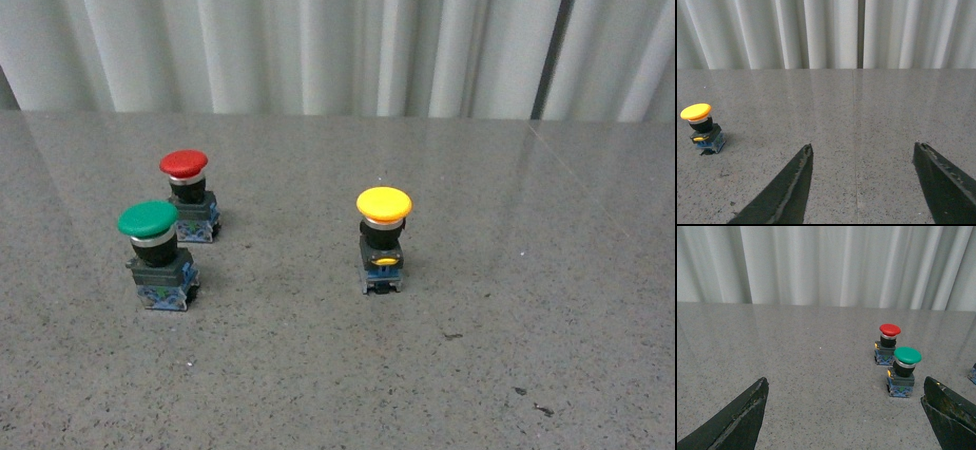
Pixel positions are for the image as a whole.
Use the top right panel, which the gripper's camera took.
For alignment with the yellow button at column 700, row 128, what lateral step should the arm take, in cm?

Left 21.7 cm

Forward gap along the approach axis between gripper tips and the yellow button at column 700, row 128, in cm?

16.4 cm

